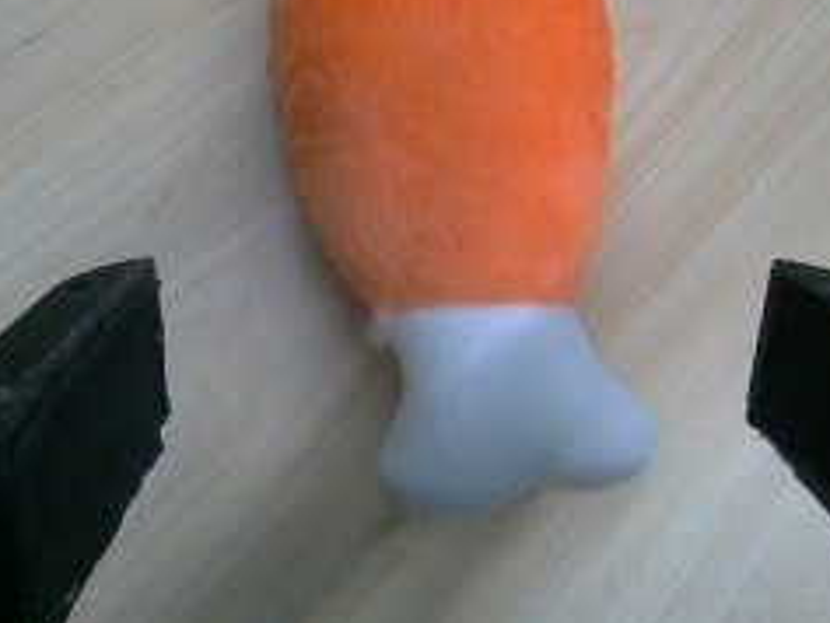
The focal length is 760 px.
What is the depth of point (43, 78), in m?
0.192
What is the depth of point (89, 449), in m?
0.075
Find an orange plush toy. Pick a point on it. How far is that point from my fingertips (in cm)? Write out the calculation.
Where the fingertips would meet: at (457, 303), depth ≈ 11.4 cm
Orange plush toy: at (439, 78), depth ≈ 14.2 cm
Forward = object depth - fingertip depth = 14.2 - 11.4 = 2.8 cm
Right of the fingertips ≈ -0.1 cm
Down from the fingertips ≈ -4.0 cm
Straight-line distance = √(forward² + right² + down²) = √(2.8² + (-0.1)² + (-4.0)²) = 4.9 cm
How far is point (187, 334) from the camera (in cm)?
17.1
